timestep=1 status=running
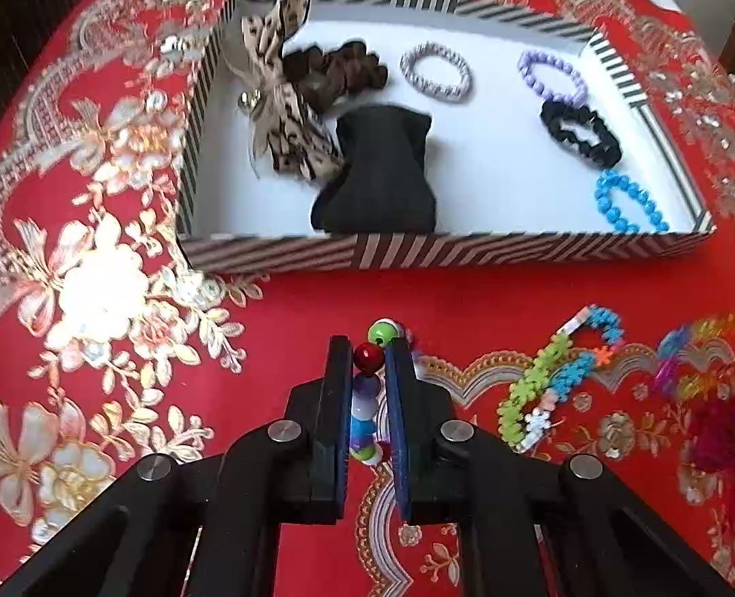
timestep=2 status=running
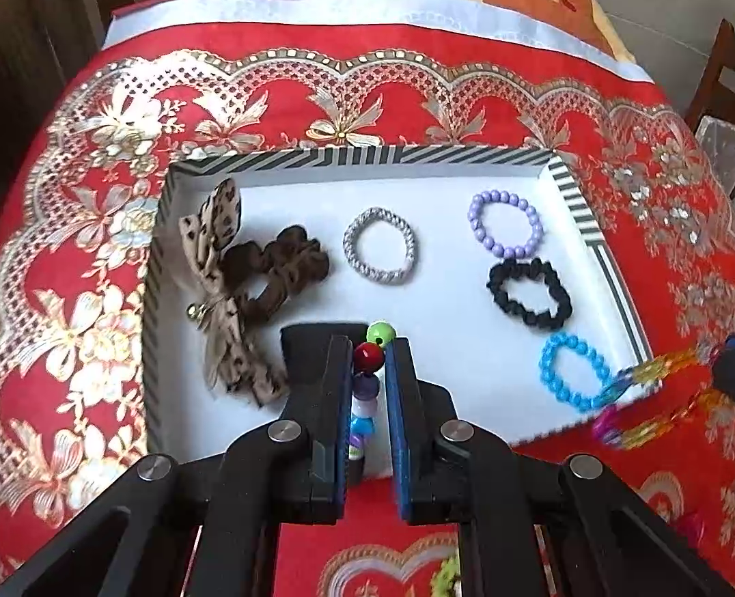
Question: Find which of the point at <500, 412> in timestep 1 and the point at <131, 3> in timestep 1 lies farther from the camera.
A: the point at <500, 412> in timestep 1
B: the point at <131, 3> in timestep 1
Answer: B

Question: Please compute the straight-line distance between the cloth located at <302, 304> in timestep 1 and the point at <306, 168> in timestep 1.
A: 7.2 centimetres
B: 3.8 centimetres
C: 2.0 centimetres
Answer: A

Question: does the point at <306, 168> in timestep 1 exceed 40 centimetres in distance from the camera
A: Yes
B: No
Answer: B

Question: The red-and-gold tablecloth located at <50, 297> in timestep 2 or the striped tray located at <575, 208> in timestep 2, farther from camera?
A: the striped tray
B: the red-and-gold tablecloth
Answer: A

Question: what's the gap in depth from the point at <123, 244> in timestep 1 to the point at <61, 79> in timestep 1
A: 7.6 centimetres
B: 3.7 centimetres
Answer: B

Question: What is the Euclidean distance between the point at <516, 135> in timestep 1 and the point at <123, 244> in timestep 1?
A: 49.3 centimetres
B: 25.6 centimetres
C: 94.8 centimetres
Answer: B

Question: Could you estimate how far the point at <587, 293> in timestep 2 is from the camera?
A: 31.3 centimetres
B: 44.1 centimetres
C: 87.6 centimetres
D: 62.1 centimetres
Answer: A

